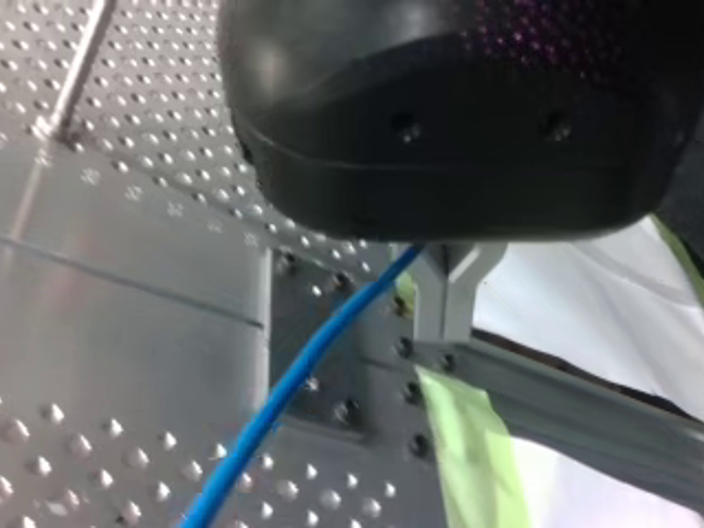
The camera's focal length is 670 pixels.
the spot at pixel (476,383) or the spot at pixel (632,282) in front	The spot at pixel (476,383).
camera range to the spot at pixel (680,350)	59.7 centimeters.
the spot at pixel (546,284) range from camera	51.6 centimeters.
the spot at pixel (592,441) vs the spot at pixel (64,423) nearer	The spot at pixel (64,423).
